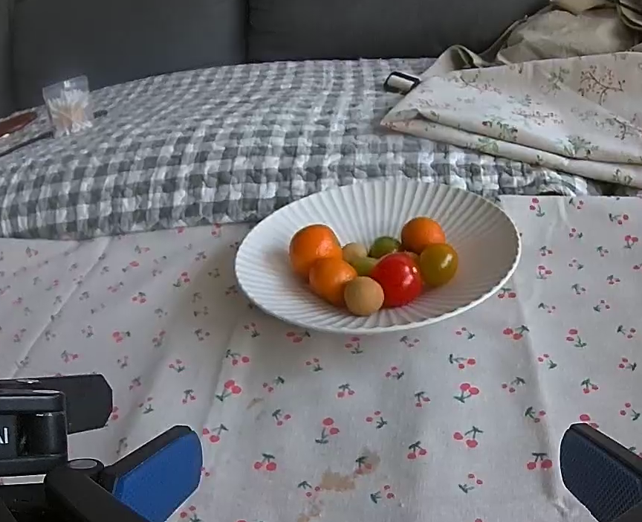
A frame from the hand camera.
the tan round fruit at pixel (x=363, y=296) z-depth - 14.6 in
depth of the cherry-print cloth at pixel (x=605, y=333) - 13.7 in
viewer distance to the red tomato at pixel (x=398, y=279) - 15.1 in
dist the cherry-print cloth at pixel (x=605, y=333) to point (x=446, y=12) - 28.3 in
lens-to-white ribbed plate at pixel (x=478, y=221) distance - 17.4 in
